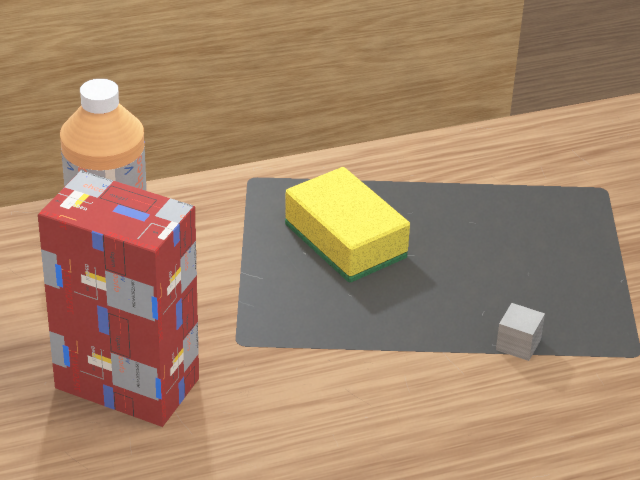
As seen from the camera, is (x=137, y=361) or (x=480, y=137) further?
(x=480, y=137)

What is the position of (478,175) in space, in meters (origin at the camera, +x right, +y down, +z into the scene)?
(0.141, -0.057, 1.464)

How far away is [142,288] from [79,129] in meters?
0.230

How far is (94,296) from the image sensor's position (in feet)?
3.798

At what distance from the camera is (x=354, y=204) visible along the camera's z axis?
4.473 feet

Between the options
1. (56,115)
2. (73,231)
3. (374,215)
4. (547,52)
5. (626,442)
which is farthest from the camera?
(547,52)

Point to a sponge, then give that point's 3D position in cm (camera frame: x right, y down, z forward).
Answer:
(347, 224), at (2.2, -1.3, 134.2)

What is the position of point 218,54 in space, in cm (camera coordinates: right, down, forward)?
(-10.8, -19.7, 174.8)

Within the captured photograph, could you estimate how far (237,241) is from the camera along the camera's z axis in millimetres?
1382

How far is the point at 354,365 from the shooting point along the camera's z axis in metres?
1.268

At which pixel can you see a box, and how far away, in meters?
(121,296), 1.145 meters

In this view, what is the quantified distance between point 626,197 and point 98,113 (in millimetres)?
470

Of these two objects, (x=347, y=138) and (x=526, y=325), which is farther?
(x=347, y=138)

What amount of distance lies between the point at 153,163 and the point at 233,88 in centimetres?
12.3

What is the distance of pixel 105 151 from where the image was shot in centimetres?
131.0

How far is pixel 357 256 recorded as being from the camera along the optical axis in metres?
1.329

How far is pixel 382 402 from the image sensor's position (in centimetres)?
123.8

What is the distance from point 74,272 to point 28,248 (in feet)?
0.741

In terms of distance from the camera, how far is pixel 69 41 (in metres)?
1.678
